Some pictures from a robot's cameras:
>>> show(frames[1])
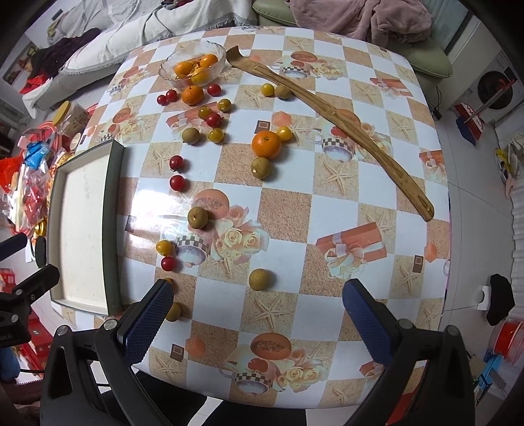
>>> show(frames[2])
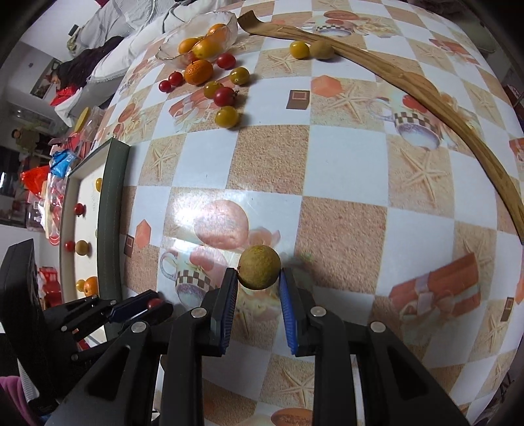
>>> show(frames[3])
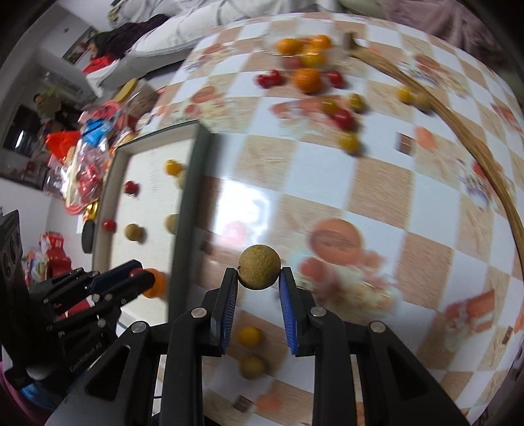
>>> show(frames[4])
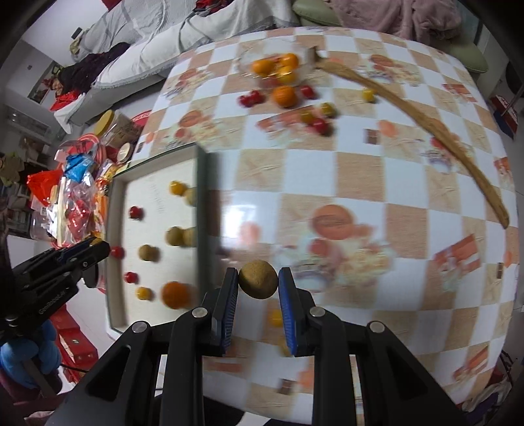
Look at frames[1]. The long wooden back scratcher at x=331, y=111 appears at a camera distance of 10.3 in.
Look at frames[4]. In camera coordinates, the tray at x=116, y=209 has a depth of 12.7 in.
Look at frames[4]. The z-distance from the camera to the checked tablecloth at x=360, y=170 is 8.8 in.
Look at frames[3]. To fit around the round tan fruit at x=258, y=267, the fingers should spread 1.0 in.
